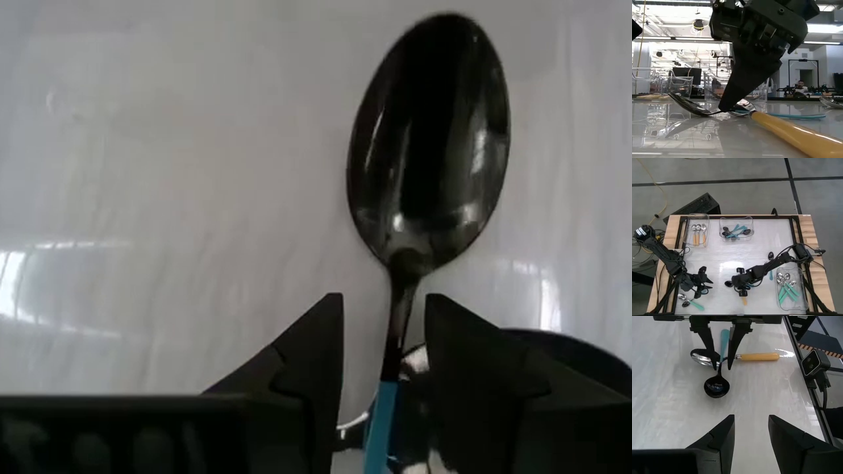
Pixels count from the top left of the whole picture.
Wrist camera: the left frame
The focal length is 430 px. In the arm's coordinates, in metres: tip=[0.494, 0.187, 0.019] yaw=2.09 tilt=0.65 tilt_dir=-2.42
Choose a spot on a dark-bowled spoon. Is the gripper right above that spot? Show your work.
Dark-bowled spoon: at (427, 131)
Going straight down, the gripper lands at: (386, 315)
Error right in the picture ≈ 0.013 m
Error up in the picture ≈ 0.048 m
Picture right, in the arm's axes = (cos(yaw), sin(yaw)) = (cos(2.09), sin(2.09)) = (-0.496, 0.868)
Picture up, in the arm's axes = (-sin(yaw), cos(yaw)) = (-0.868, -0.496)
Move = error right × picture right + error up × picture up = 0.013 × (-0.496, 0.868) + 0.048 × (-0.868, -0.496) = (-0.048, -0.013) m
Target = tip + move = (0.494, 0.187) + (-0.048, -0.013) = (0.446, 0.174) m
Distance to move = √((-0.048)² + (-0.013)²) = 0.050 m
Lined up (within 0.02 m)? 0.050 ≥ 0.02, so no
